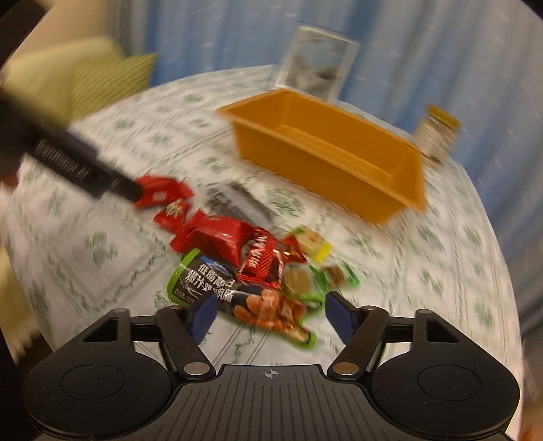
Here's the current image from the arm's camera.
distance from the surface at [329, 111] to the surface at [168, 29]? Use millimetres.
Answer: 1039 mm
what depth is the surface at [329, 111] at
Use millimetres.
Answer: 398 mm
Quick one: depth of the tray at [322, 176]? Use millimetres.
Answer: 284 mm
Would you say the surface at [387, 152] or the surface at [325, 339] is farther from the camera?
Answer: The surface at [387, 152]
distance from camera to the surface at [179, 199]? Use millimetres.
Answer: 232 mm
What's the distance from my viewpoint to the surface at [262, 48]? Use millimetres.
Answer: 756 mm
